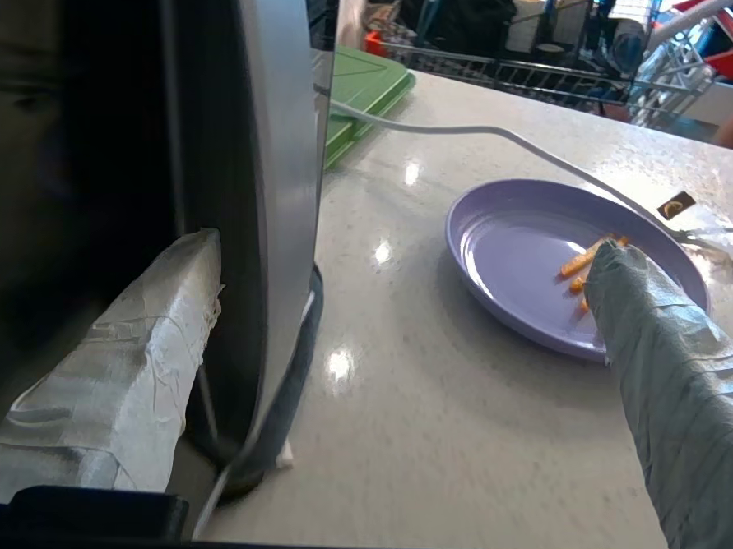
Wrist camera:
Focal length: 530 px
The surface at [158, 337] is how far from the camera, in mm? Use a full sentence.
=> In camera coordinates, the surface at [158, 337] has a depth of 91 mm.
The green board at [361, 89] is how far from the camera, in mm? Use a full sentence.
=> In camera coordinates, the green board at [361, 89] has a depth of 574 mm.
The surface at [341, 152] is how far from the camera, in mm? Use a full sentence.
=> In camera coordinates, the surface at [341, 152] has a depth of 502 mm.
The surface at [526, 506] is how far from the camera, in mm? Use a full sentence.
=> In camera coordinates, the surface at [526, 506] has a depth of 282 mm.
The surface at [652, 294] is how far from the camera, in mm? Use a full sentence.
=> In camera coordinates, the surface at [652, 294] has a depth of 107 mm.
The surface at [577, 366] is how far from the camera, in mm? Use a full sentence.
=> In camera coordinates, the surface at [577, 366] has a depth of 367 mm.
